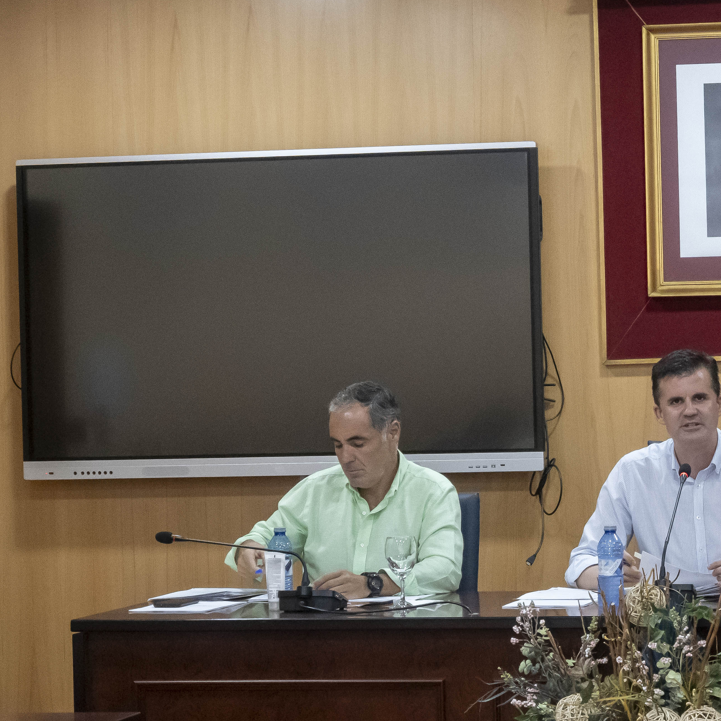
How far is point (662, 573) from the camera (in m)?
8.295
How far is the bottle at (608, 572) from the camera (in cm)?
825.2
